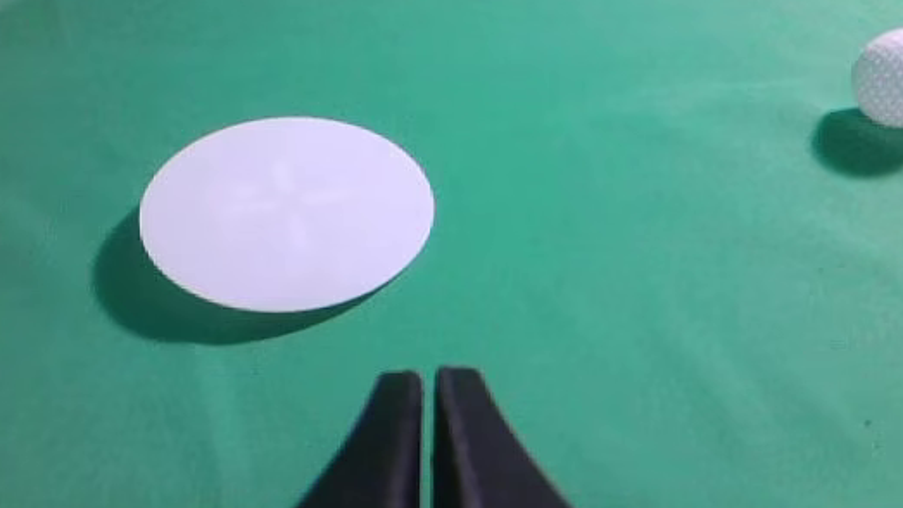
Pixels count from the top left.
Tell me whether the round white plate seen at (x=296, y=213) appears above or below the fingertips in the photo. above
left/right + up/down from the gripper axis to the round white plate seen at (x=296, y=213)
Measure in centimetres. 5.2 cm to the left, 5.1 cm down
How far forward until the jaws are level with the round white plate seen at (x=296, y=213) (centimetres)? about 21.8 cm
